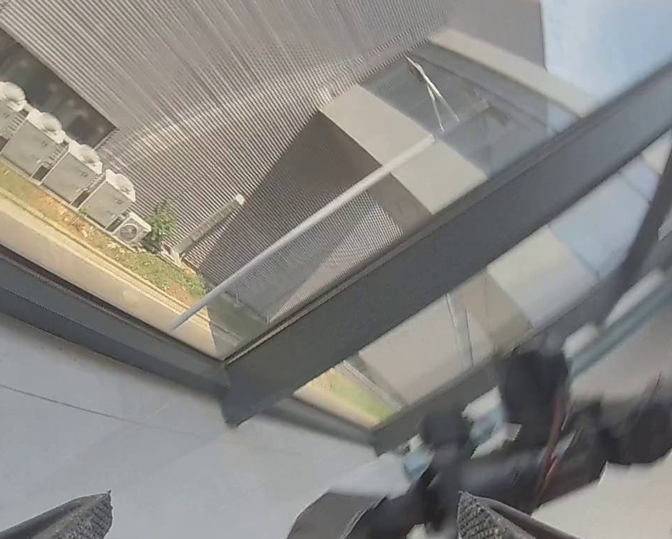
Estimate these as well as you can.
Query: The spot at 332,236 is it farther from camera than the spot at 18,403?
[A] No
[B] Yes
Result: B
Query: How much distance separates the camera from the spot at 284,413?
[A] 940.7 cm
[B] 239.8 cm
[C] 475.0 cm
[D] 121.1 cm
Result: D
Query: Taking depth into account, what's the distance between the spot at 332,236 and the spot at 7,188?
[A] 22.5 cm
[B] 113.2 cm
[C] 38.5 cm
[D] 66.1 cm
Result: D
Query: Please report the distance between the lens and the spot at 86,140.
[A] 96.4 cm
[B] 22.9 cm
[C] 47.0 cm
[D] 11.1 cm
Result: C
